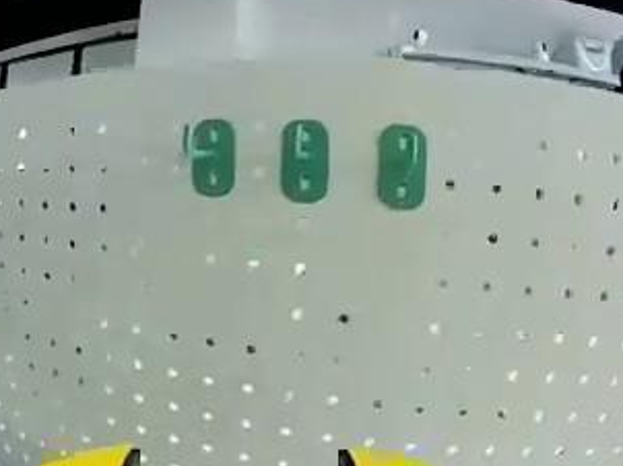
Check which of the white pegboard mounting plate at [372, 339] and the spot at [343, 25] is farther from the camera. The spot at [343, 25]
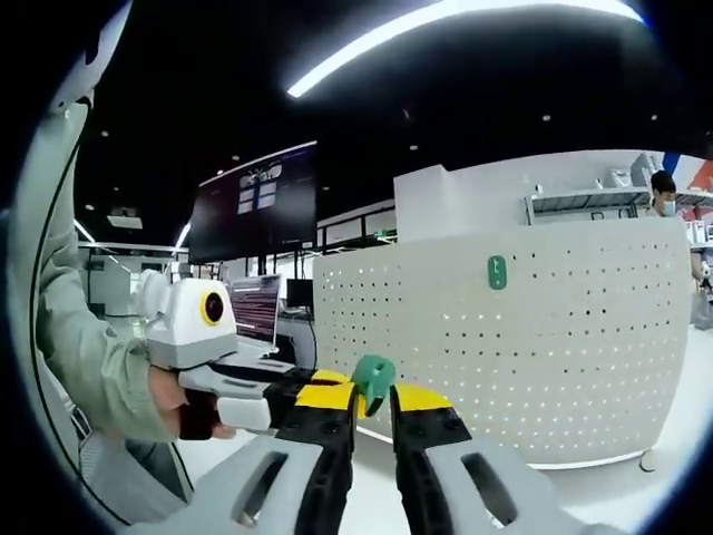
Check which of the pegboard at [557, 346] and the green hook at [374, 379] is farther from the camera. The pegboard
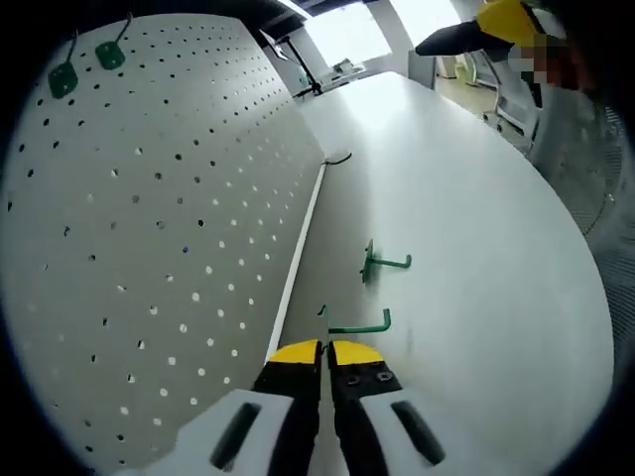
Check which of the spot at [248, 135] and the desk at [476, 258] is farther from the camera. The spot at [248, 135]
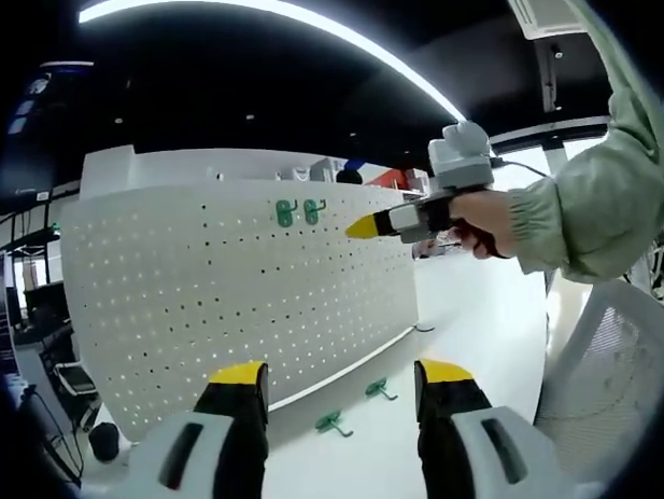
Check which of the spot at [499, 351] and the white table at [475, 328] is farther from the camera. The white table at [475, 328]
